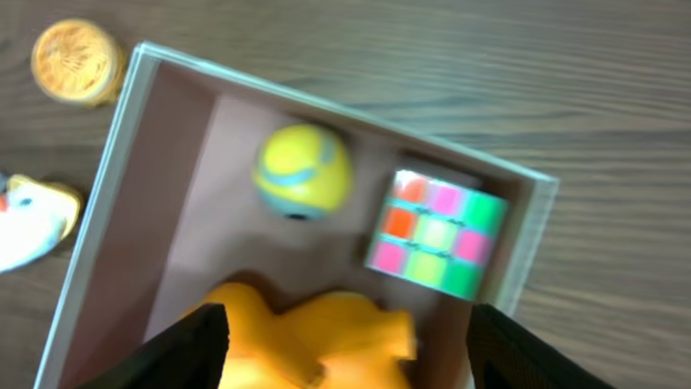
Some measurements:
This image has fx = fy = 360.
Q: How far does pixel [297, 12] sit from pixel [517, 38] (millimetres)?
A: 151 millimeters
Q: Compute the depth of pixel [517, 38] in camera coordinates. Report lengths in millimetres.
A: 242 millimeters
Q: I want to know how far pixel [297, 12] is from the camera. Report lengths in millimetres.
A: 247 millimeters
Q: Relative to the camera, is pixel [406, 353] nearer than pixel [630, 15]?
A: yes
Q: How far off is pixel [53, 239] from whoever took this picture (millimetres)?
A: 222 millimeters
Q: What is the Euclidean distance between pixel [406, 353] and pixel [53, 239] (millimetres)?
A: 225 millimeters
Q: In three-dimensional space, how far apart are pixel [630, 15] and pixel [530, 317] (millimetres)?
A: 214 millimeters
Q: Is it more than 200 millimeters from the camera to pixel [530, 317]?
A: yes
